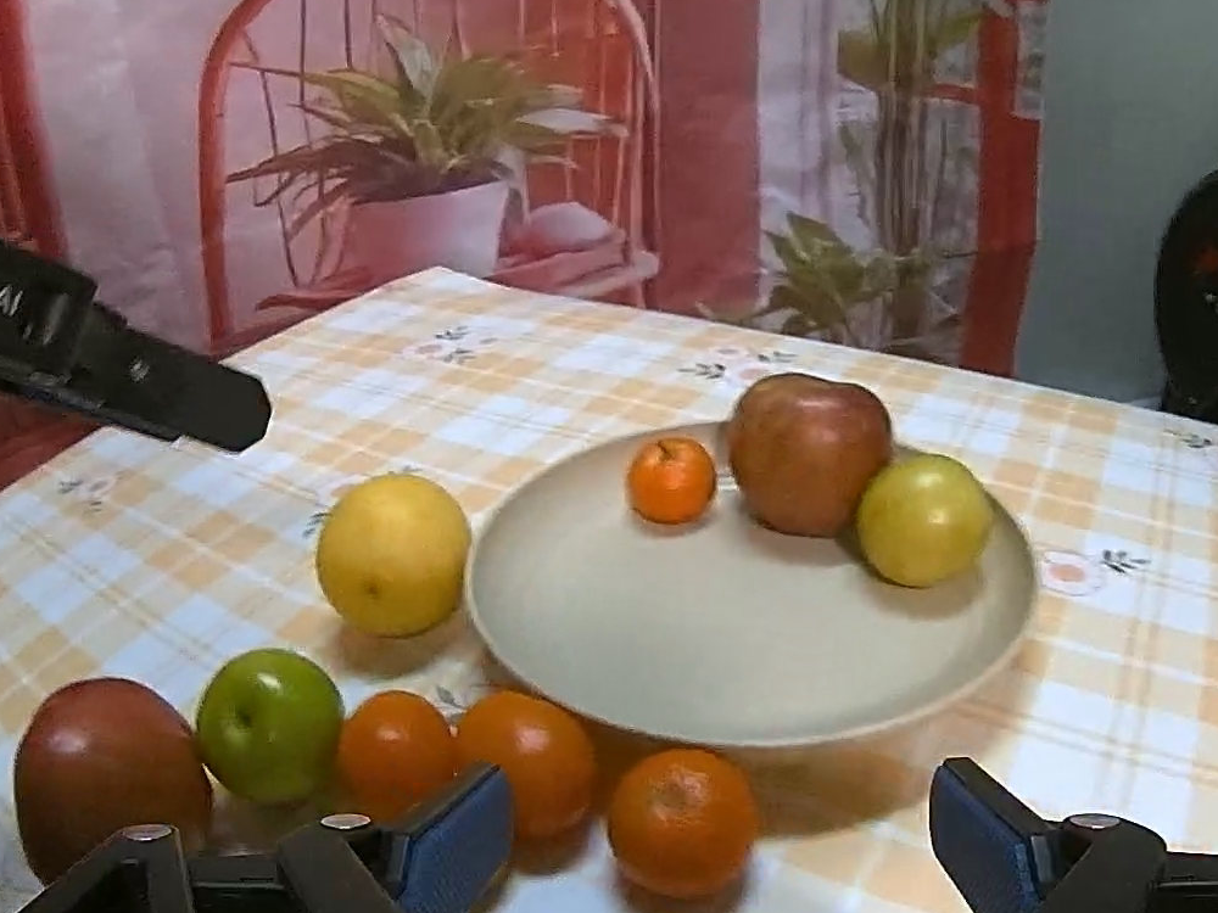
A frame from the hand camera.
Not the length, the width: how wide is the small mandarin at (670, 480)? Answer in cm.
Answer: 3.6 cm
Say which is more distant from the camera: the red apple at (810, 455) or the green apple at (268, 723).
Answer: the red apple
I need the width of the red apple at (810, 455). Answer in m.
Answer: 0.060 m
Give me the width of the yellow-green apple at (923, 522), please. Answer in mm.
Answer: 46 mm
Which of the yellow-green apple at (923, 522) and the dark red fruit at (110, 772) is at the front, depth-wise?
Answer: the dark red fruit
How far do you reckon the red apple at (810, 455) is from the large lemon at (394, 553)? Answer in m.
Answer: 0.150 m
